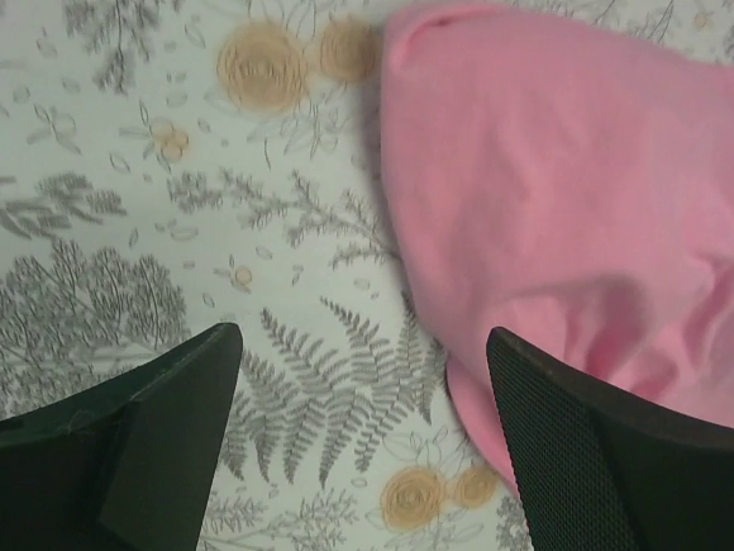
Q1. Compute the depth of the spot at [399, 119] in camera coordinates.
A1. 0.22 meters

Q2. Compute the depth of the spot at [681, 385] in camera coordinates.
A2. 0.29 meters

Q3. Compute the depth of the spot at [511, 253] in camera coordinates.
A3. 0.22 meters

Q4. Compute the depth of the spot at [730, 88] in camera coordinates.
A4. 0.31 meters

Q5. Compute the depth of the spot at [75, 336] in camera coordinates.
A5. 0.21 meters

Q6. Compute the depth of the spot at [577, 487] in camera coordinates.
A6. 0.09 meters

